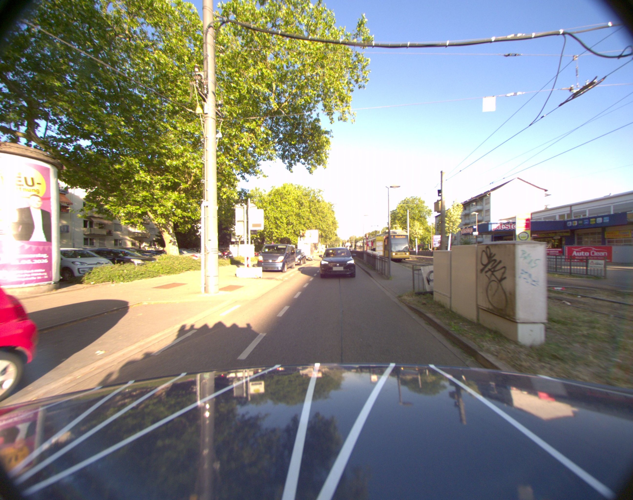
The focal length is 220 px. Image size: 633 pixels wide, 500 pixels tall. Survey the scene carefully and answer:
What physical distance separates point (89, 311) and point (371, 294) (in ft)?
26.2

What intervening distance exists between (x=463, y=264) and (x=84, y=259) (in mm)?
14385

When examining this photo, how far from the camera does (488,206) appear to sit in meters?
56.0

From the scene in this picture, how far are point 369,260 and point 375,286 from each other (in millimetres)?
7310

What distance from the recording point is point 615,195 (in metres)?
30.5

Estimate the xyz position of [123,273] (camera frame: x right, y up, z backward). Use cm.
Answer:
(-812, -88, -928)

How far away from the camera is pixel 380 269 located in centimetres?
1218

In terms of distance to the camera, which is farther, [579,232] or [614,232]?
[579,232]

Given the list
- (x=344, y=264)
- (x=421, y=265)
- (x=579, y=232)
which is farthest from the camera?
(x=579, y=232)

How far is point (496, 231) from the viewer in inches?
1739

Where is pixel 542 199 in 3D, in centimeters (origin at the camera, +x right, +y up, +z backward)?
(5283, 1254, -5226)

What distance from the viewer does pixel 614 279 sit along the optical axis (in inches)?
381

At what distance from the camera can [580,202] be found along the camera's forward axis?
115 feet

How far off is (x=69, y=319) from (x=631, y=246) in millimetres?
49892

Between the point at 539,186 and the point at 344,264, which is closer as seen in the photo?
the point at 344,264

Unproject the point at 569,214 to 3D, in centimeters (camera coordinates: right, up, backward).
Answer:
(4183, 633, -3689)

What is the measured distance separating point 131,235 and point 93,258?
40.2m

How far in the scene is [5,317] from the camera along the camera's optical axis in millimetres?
2411

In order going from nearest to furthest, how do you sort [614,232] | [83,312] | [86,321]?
[86,321] < [83,312] < [614,232]

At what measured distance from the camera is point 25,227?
6.06m

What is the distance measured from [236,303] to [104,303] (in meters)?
3.54

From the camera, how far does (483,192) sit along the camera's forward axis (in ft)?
218

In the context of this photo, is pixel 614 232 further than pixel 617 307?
Yes
